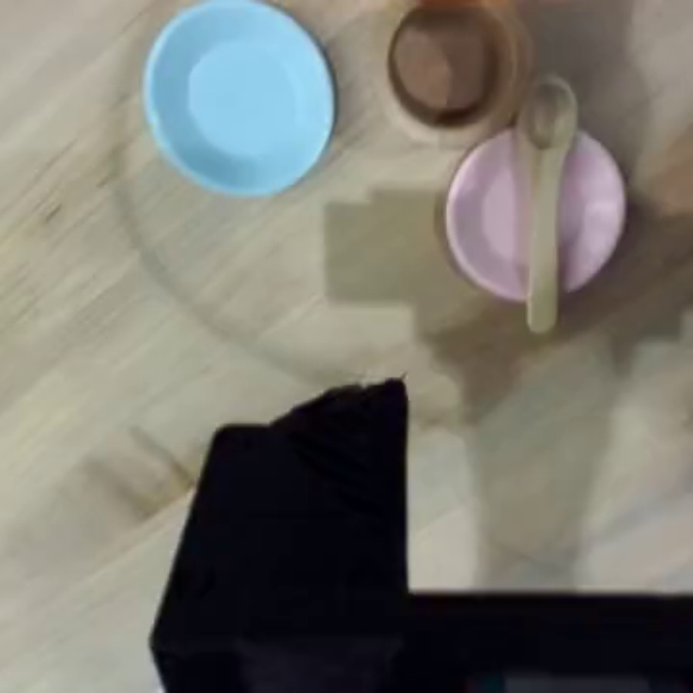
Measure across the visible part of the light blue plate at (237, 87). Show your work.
True size ≈ 7.9 cm
Edges: (145, 98), (333, 98)
Apparent size = 333 − 145 = 188 px
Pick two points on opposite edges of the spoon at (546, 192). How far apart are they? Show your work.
True size ≈ 11.0 cm
Edges: (546, 76), (546, 332)
Apparent size = 332 − 76 = 256 px
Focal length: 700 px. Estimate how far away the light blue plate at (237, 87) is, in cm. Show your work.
Distance from the camera = focal length × true size / apparent size = 700 × 7.9 / 188 = 29.4 cm
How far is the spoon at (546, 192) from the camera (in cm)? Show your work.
Distance from the camera = focal length × true size / apparent size = 700 × 11.0 / 256 = 30.1 cm
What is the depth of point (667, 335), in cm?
34.3
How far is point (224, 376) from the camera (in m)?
0.351
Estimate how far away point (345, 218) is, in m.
0.323
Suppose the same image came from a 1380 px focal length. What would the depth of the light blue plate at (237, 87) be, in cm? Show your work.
Distance from the camera = focal length × true size / apparent size = 1380 × 7.9 / 188 = 58.0 cm
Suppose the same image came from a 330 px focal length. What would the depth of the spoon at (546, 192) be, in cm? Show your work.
Distance from the camera = focal length × true size / apparent size = 330 × 11.0 / 256 = 14.2 cm
